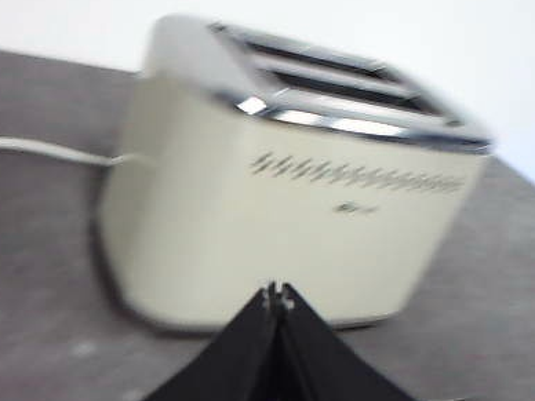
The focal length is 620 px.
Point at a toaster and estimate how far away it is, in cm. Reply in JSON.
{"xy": [294, 199], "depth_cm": 37.8}
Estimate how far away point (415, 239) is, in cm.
45.2
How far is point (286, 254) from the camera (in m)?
0.40
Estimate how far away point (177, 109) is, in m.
0.36
